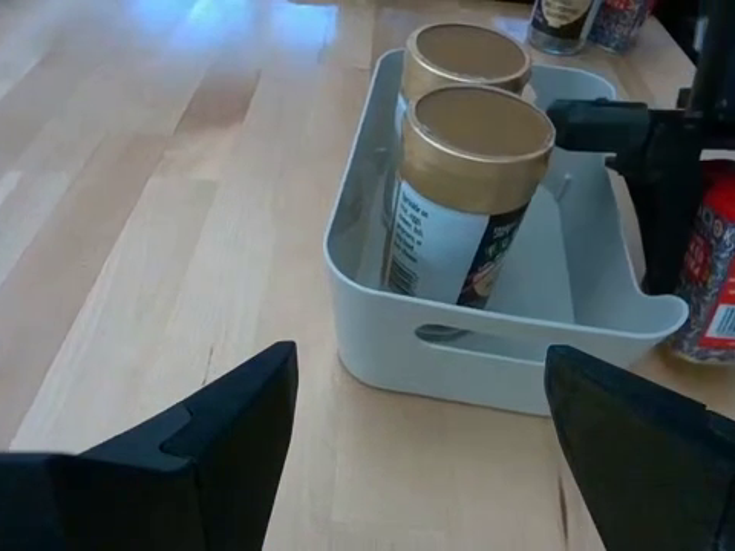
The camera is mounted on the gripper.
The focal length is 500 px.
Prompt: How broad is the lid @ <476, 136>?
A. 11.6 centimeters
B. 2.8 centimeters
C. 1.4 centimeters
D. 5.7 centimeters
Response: D.

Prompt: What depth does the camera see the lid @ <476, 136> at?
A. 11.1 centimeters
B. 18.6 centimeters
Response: B.

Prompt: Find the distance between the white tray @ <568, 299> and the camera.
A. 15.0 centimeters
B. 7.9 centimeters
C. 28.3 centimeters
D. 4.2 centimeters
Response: C.

